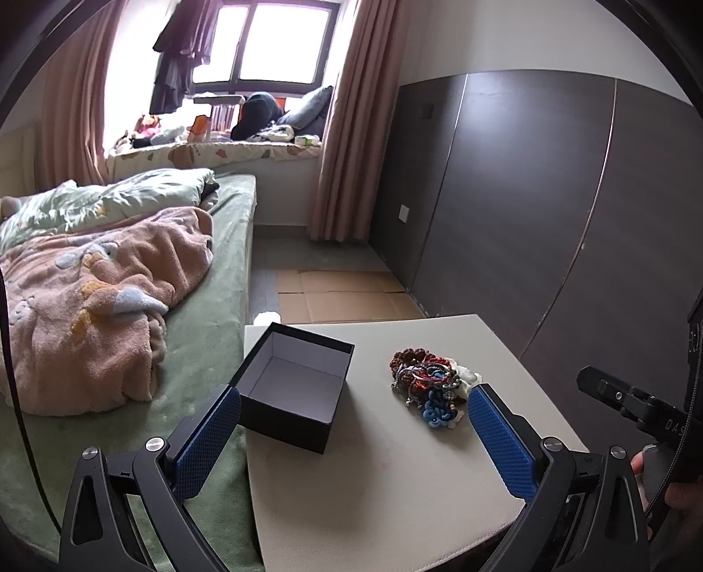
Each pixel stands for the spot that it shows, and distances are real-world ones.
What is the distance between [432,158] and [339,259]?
2.657ft

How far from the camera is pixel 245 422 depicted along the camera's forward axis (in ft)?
0.761

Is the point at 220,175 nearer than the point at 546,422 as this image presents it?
No

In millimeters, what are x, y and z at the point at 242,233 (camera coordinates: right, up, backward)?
(-305, 152, -719)

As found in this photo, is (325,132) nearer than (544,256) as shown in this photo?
No

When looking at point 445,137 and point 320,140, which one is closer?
point 445,137

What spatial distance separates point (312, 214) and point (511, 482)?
1.710 m

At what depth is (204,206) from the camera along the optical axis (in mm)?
785

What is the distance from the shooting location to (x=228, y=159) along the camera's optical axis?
142.7cm

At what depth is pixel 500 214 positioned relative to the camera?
0.830 meters

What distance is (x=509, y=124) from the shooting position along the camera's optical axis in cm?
73.0

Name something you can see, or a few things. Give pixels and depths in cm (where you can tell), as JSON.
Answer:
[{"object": "rumpled pink blanket", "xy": [98, 304]}, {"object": "black box", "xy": [291, 393], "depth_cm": 29.2}, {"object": "bed", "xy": [209, 308], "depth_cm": 39.5}, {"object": "curtained window", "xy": [271, 42]}]

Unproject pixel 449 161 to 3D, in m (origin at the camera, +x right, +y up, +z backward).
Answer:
(0.434, 0.561, -1.076)

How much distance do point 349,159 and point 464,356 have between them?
4.664 feet

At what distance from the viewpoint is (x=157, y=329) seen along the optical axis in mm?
286

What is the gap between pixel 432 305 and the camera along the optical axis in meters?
1.229

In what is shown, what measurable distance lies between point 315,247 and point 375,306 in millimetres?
685

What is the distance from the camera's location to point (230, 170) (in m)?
1.460
